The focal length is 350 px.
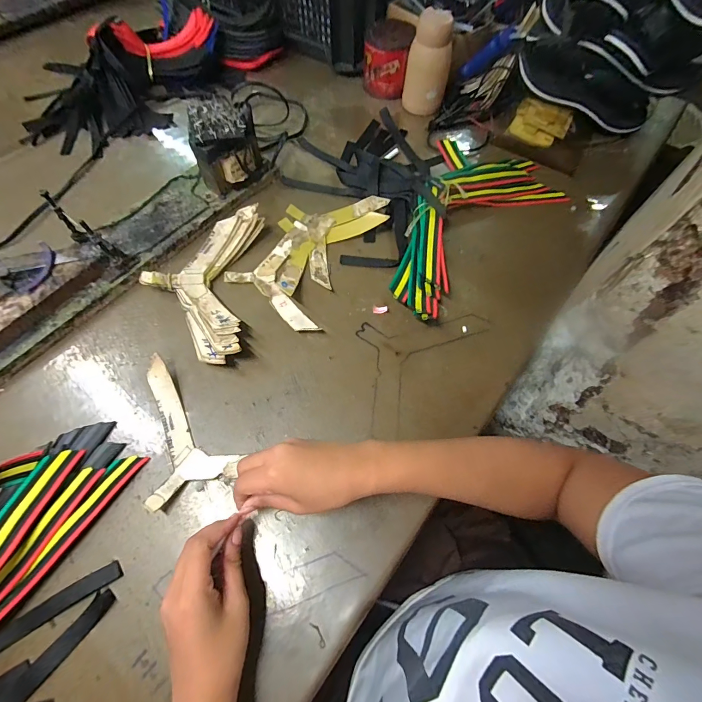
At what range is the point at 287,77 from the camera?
750 millimetres

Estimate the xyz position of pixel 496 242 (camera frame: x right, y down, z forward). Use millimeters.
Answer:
(225, -168, 546)

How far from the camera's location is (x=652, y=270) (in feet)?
0.88

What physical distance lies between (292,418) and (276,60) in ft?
2.57

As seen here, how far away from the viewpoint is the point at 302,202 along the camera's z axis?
0.57m

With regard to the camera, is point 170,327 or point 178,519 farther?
point 170,327

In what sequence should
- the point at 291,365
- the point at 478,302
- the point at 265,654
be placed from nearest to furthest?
the point at 265,654 → the point at 291,365 → the point at 478,302

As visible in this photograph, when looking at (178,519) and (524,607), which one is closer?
(524,607)

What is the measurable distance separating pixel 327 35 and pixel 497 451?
2.743ft

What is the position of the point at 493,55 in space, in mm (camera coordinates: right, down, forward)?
(271, -560, 668)

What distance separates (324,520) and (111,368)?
316 mm

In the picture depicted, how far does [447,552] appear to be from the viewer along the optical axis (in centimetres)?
45.3

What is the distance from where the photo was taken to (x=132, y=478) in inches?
14.72

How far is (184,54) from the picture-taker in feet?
2.26

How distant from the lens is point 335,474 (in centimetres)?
29.5

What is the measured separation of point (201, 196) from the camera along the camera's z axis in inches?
21.39

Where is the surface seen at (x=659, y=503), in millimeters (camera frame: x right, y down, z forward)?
(197, 97, 225)

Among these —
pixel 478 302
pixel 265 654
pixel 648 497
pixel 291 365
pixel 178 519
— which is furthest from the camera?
pixel 478 302

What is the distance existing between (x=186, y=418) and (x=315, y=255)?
0.28 metres

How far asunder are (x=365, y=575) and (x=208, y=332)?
1.058 feet

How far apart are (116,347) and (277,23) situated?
2.568 ft

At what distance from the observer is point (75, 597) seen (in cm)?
32.6

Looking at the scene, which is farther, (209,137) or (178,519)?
(209,137)
